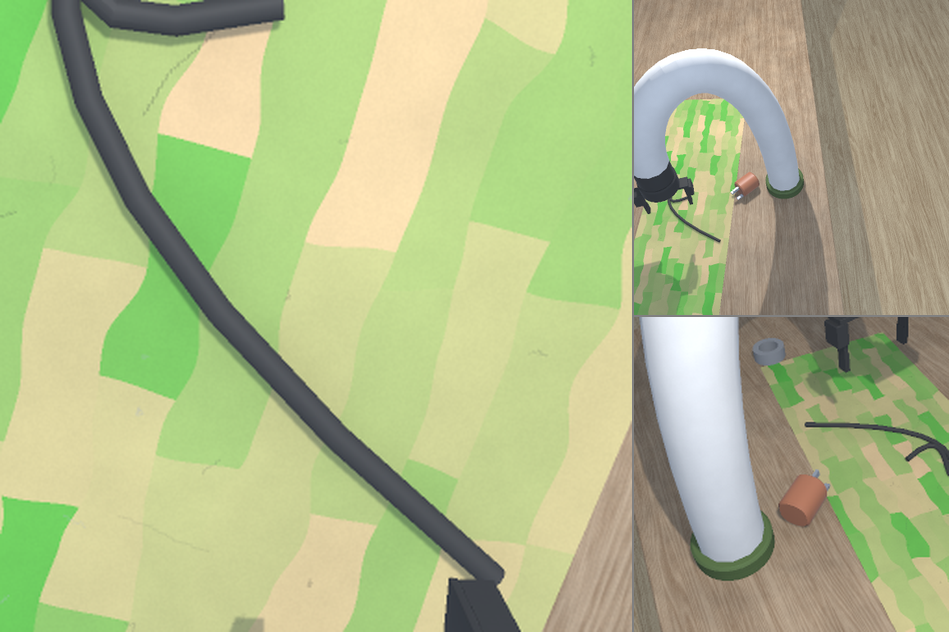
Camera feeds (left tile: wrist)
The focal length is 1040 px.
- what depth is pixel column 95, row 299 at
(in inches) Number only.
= 9.4
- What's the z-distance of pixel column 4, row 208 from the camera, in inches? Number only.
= 9.1
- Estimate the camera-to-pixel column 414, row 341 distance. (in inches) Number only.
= 9.9
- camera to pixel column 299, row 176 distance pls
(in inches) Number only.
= 9.4
